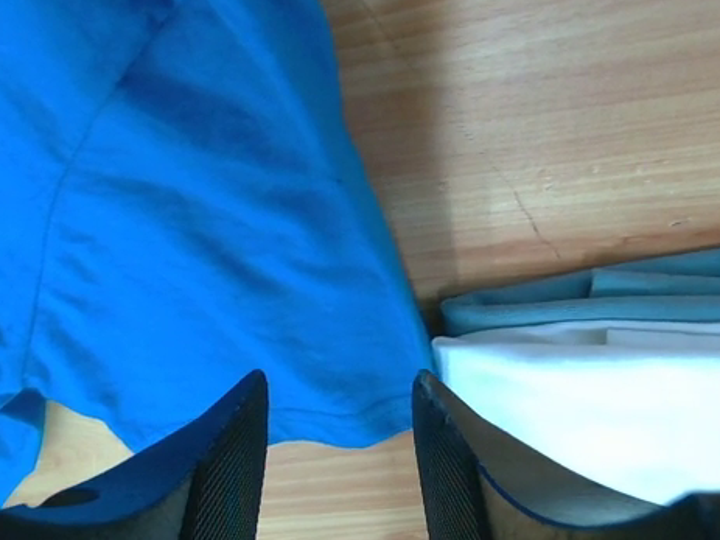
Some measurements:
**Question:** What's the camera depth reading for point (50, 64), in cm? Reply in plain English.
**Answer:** The camera is separated from point (50, 64) by 15.5 centimeters.

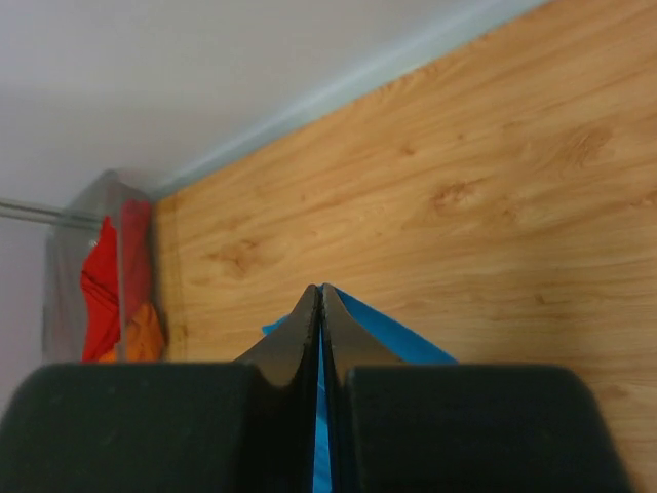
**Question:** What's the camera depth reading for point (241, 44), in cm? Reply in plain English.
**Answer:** The camera is separated from point (241, 44) by 41.7 centimeters.

